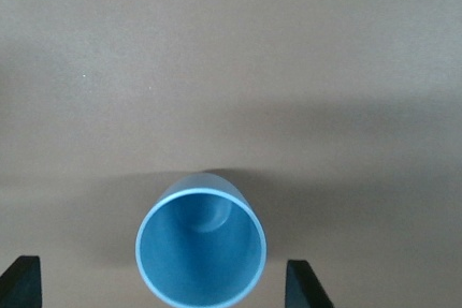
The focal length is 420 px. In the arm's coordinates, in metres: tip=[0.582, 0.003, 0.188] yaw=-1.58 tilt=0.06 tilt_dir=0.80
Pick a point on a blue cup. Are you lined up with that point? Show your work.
Blue cup: pixel (200, 250)
Spot straight below the gripper: (188, 188)
Error right in the picture ≈ 0.009 m
Error up in the picture ≈ -0.044 m
Picture right, in the arm's axes = (cos(yaw), sin(yaw)) = (cos(-1.58), sin(-1.58)) = (-0.009, -1.000)
Picture up, in the arm's axes = (-sin(yaw), cos(yaw)) = (1.000, -0.009)
Move = error right × picture right + error up × picture up = 0.009 × (-0.009, -1.000) + (-0.044) × (1.000, -0.009) = (-0.044, -0.009) m
Target = tip + move = (0.582, 0.003) + (-0.044, -0.009) = (0.538, -0.006) m
Length of the move = √((-0.044)² + (-0.009)²) = 0.045 m
Lined up (within 0.02 m)? 0.045 ≥ 0.02, so no
